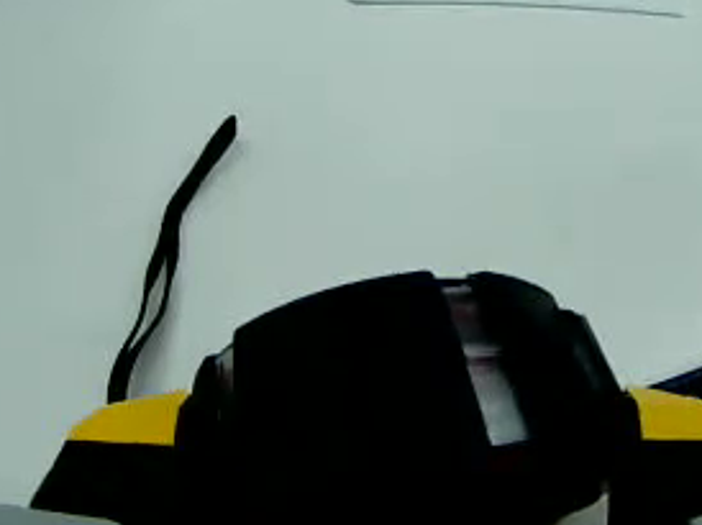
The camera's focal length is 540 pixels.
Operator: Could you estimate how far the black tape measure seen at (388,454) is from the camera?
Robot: 3.0 inches
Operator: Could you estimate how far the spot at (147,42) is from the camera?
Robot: 11.8 inches
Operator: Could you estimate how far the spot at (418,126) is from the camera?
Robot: 9.9 inches
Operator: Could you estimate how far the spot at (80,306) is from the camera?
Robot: 7.1 inches
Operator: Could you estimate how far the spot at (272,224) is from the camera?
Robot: 8.2 inches
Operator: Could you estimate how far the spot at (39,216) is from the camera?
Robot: 8.1 inches
